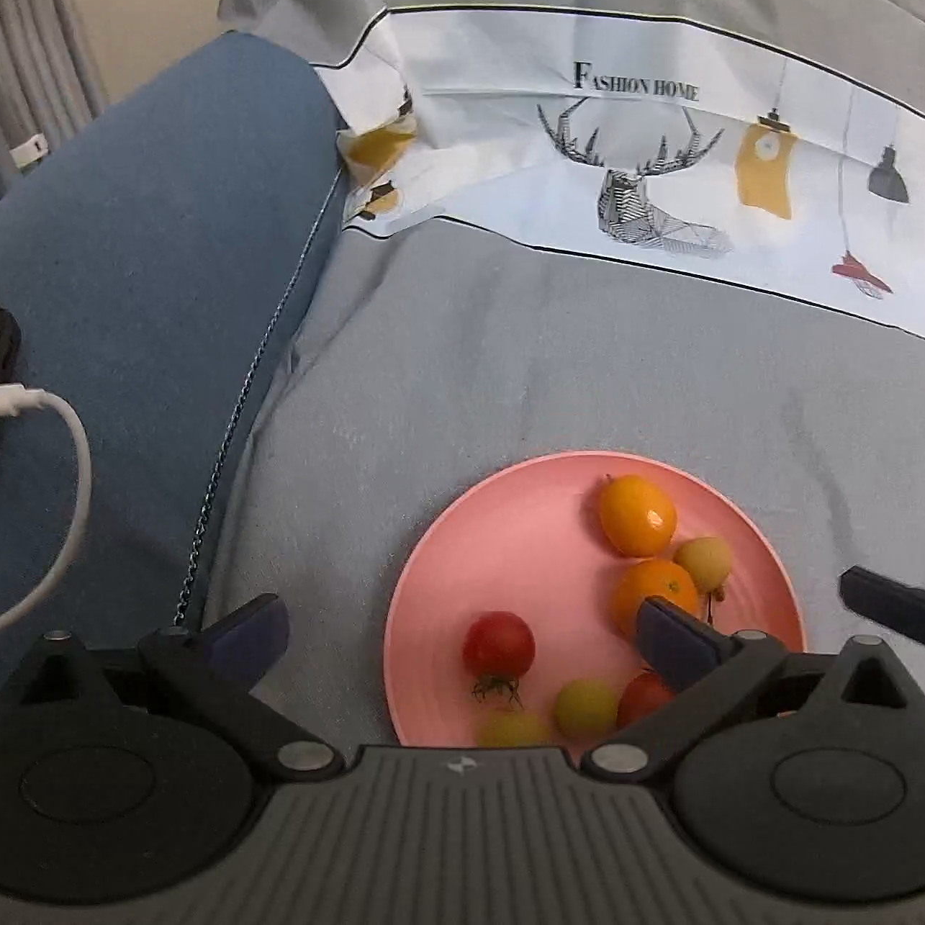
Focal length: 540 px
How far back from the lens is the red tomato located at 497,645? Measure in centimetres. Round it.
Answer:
21 cm
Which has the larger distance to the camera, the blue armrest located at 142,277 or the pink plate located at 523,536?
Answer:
The pink plate
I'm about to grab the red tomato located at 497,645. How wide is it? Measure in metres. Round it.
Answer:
0.03 m
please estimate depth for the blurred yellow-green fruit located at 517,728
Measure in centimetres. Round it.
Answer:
20 cm
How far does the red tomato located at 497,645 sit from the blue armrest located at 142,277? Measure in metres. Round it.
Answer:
0.22 m
